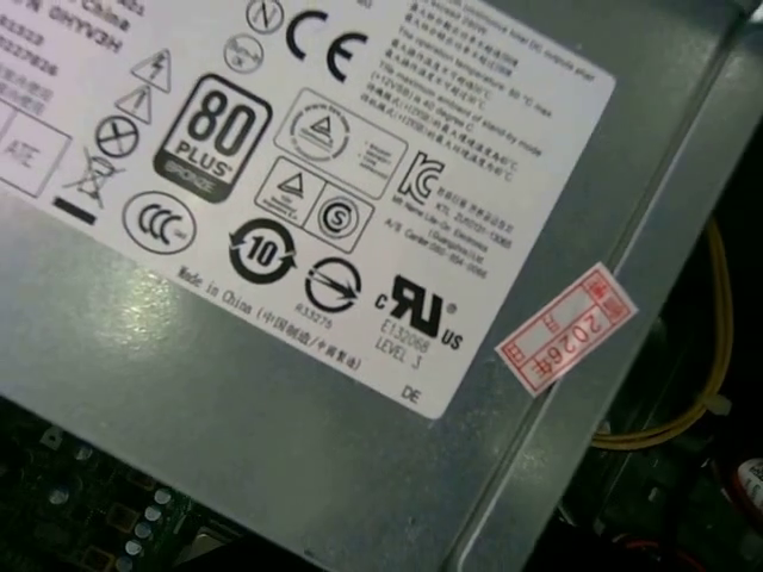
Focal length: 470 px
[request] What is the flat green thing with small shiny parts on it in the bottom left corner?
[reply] It is a circuit board.
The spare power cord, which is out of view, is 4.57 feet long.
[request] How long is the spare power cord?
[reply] 4.57 feet
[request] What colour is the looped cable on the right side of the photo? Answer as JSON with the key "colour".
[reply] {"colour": "yellow"}
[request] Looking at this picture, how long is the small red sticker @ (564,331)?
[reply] Approximately 15 millimeters.
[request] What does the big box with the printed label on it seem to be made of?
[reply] It seems to be made of grey metal.
